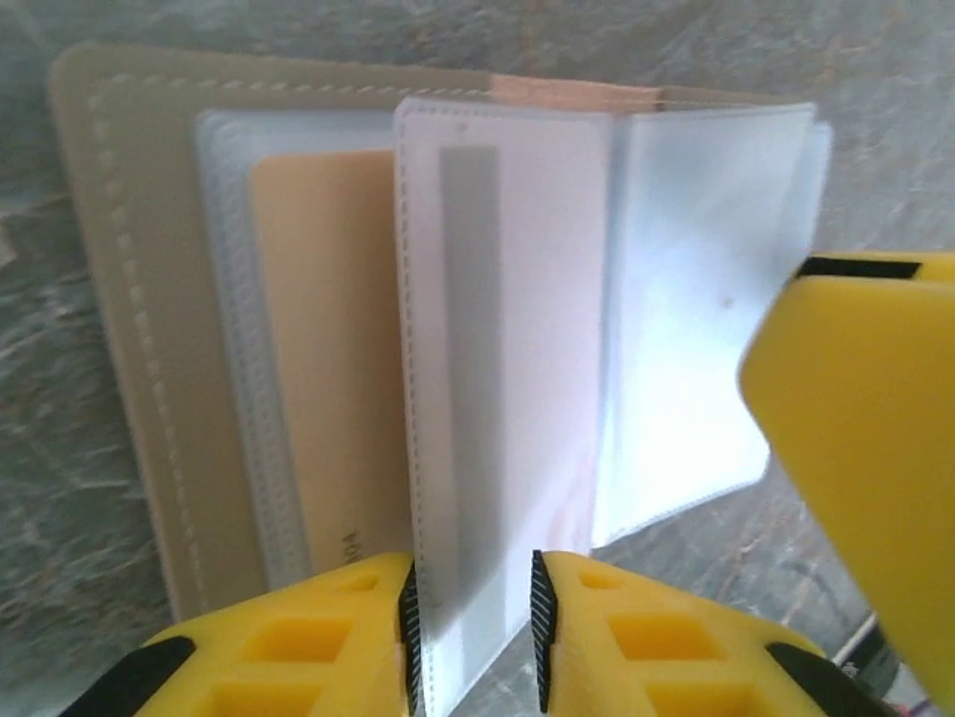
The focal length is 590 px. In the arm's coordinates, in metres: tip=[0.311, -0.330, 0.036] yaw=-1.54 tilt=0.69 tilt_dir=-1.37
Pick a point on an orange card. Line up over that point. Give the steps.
Orange card: pixel (321, 344)
Where the gripper would land: (458, 561)
Offset right in the image ≈ -0.014 m
Offset up in the image ≈ 0.038 m
Image right, in the arm's axes = (cos(yaw), sin(yaw)) = (cos(-1.54), sin(-1.54)) = (0.031, -1.000)
Image up, in the arm's axes = (-sin(yaw), cos(yaw)) = (1.000, 0.031)
Move = offset right * image right + offset up * image up = -0.014 * (0.031, -1.000) + 0.038 * (1.000, 0.031) = (0.038, 0.015) m
Target = tip + move = (0.311, -0.330) + (0.038, 0.015) = (0.349, -0.315) m
Length of the move = sqrt(0.038^2 + 0.015^2) = 0.041 m
Lined up before moving (within 0.02 m)? 0.041 >= 0.02, so no
